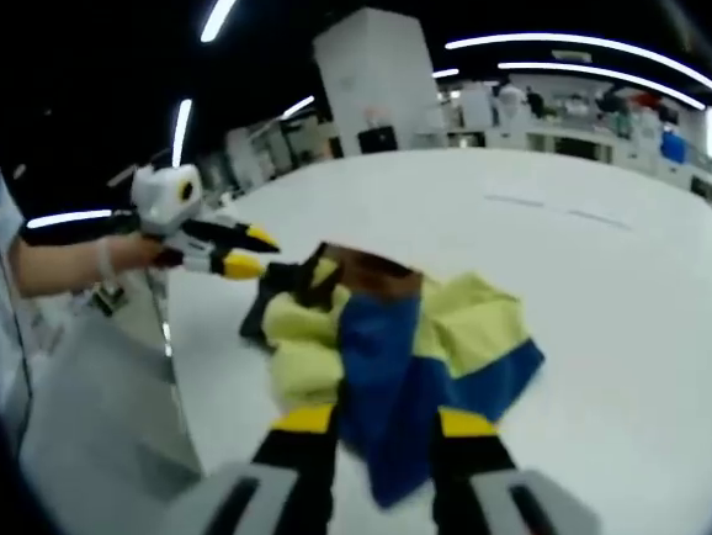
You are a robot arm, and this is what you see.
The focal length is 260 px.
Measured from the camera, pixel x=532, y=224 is 31 cm away.
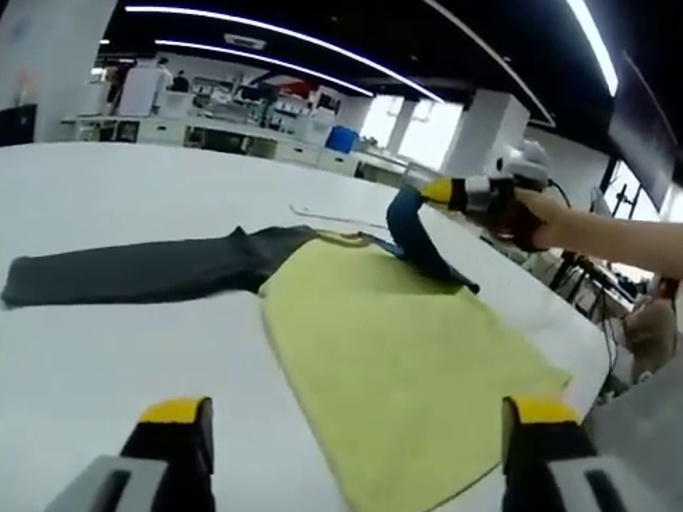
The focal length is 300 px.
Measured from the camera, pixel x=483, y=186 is 33 cm away.
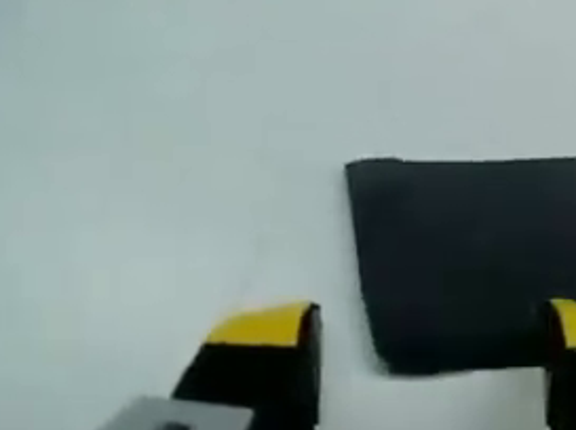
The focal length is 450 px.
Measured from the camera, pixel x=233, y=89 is 23 cm away.
